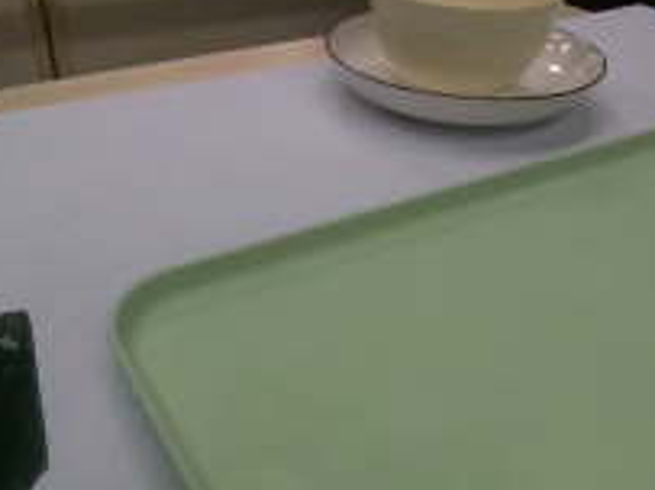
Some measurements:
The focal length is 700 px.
Let me know the depth of the point at (456, 407). Measure in centimeters. Return JSON.
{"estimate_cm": 24.0}

The tray at (521, 372): more than 16 cm from the lens or not? Return JSON.
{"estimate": true}

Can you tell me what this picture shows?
A green tray lies on a pale bluish-grey surface, with a cream-coloured cup or bowl on a dark-rimmed white saucer behind it and part of a dark object at the left edge.

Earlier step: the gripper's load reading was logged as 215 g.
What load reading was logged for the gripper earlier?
215 g

Given the point at (369, 43) and the point at (572, 420), return the one farther from the camera. Return JSON.
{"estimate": "point at (369, 43)"}

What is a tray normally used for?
It is used for carrying or serving food, drinks and other items.

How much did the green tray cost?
Can't tell from the photo.

